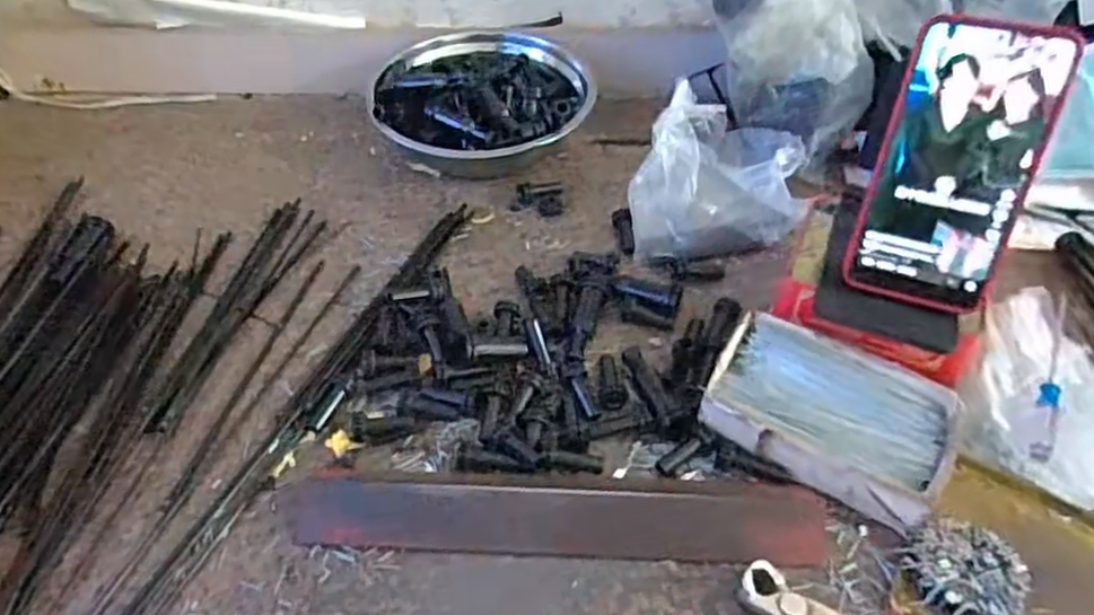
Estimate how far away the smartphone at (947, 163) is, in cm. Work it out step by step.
Opposite edges: (1008, 21), (912, 305)
Real span parallel to the image plane ≈ 17.2 cm
Apparent span = √((1008 - 912)² + (305 - 21)²) = 300 px
Focal length ≈ 750 px
Depth = focal length × real span / apparent span = 750 × 17.2 / 300 = 43.0 cm
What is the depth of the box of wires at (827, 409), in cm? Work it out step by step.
Opposite edges: (715, 363), (948, 479)
Real span parallel to the image plane ≈ 15.6 cm
Apparent span = √((948 - 715)² + (479 - 363)²) = 260 px
Depth = focal length × real span / apparent span = 750 × 15.6 / 260 = 45.0 cm
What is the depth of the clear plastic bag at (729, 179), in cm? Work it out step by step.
Opposite edges: (627, 202), (808, 202)
Real span parallel to the image plane ≈ 14.1 cm
Apparent span = 808 - 627 = 181 px
Depth = focal length × real span / apparent span = 750 × 14.1 / 181 = 58.4 cm
